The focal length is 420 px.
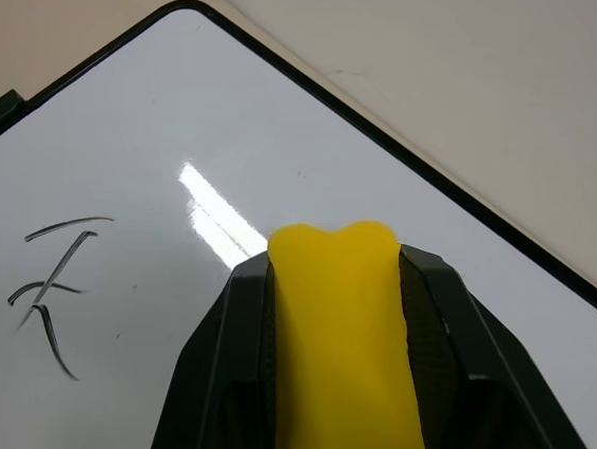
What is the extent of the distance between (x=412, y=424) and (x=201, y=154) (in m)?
0.09

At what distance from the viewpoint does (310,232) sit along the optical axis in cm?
9.8

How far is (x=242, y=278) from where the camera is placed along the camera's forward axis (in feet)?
0.27

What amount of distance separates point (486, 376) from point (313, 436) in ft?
0.12

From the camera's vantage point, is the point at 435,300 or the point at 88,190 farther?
the point at 88,190

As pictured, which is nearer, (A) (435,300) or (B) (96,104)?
(A) (435,300)

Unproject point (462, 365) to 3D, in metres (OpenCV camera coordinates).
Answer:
(0.025, 0.021, 0.063)

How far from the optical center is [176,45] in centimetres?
14.1

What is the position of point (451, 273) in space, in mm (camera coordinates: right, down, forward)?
(30, 9, 81)

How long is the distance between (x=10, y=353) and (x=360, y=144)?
0.377 feet

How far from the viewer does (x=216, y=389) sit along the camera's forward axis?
61 millimetres

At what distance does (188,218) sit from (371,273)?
59 mm

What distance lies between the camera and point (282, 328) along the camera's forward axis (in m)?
0.09

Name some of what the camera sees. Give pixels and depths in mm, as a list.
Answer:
- yellow eraser [342, 343]: 87 mm

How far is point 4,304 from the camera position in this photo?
0.12 metres

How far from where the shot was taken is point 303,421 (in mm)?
82

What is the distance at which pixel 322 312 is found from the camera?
3.55 inches
